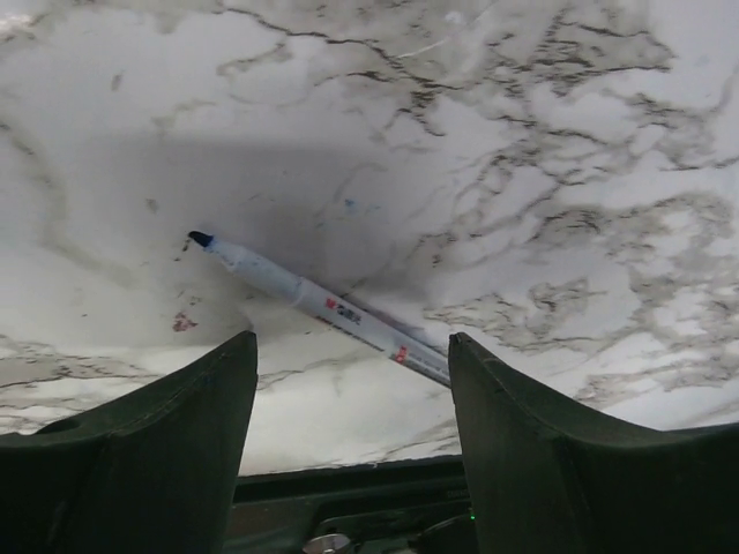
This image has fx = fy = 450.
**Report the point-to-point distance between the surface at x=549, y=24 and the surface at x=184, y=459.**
about 12.2 centimetres

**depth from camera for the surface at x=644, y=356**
about 22.4 centimetres

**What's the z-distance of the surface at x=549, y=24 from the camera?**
about 10.2 centimetres

